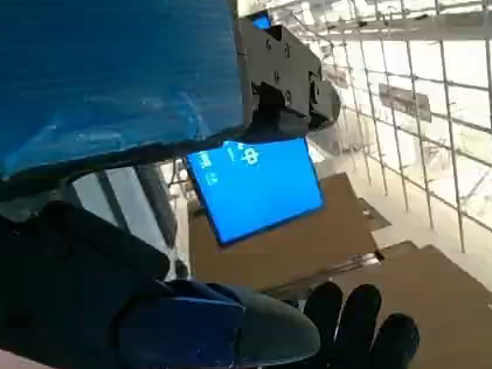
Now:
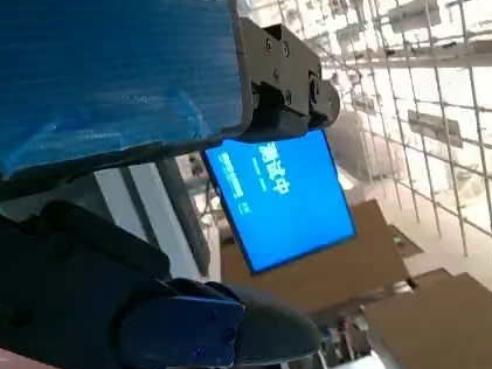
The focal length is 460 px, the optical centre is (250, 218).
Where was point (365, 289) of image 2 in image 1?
[333, 261]
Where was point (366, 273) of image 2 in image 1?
[335, 246]
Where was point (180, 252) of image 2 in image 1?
[146, 225]
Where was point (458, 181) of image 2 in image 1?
[426, 155]
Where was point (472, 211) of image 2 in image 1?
[439, 185]
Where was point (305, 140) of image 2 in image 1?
hidden
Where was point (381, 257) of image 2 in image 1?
[350, 230]
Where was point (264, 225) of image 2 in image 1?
[232, 196]
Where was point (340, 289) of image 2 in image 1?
[309, 261]
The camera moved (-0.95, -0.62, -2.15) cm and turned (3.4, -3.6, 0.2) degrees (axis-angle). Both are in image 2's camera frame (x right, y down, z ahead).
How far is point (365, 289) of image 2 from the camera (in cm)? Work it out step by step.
Same point in image 1: (333, 261)
Lens distortion: small
Corrected for the turn = (333, 261) rotated by (-3.4, 3.6, -0.2) degrees = (364, 289)
Shift in x = 364 - 365 = -1 px, too small to triangulate
Depth ~ 382.1 cm
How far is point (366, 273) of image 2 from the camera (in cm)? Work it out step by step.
Same point in image 1: (335, 246)
Lens distortion: small
Corrected for the turn = (335, 246) rotated by (-3.4, 3.6, -0.2) degrees = (366, 274)
Shift in y = 274 - 273 = 1 px, too small to triangulate
Depth ~ 388.2 cm
